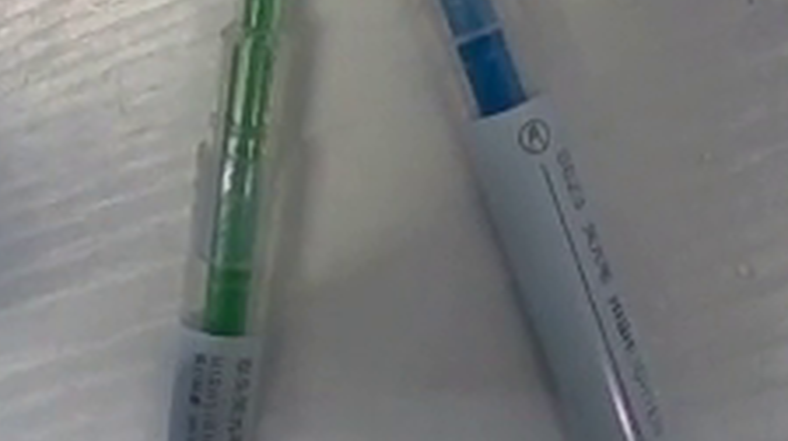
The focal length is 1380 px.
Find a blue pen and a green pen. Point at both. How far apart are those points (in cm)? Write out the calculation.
Blue pen: pixel (541, 215), depth ~ 15.3 cm
Green pen: pixel (218, 376), depth ~ 16.5 cm
Gap in the image plane ~ 4.0 cm
Depth gap = 16.5 - 15.3 = 1.2 cm
Total distance = sqrt(gap in the image plane**2 + depth gap**2) = sqrt(4.0**2 + 1.2**2) = 4.2 cm
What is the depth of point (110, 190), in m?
0.16
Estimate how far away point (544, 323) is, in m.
0.16
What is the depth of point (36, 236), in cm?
16.4
